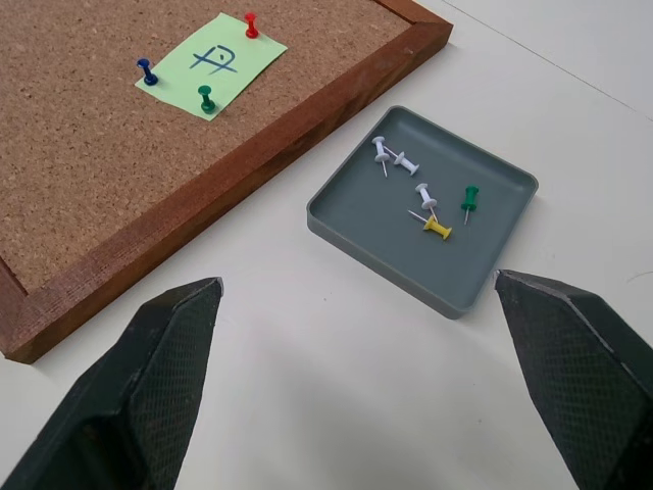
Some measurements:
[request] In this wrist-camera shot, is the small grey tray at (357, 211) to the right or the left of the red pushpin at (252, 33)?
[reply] right
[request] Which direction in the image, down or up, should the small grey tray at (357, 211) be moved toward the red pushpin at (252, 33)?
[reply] up
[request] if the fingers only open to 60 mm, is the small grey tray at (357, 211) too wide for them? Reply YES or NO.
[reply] YES
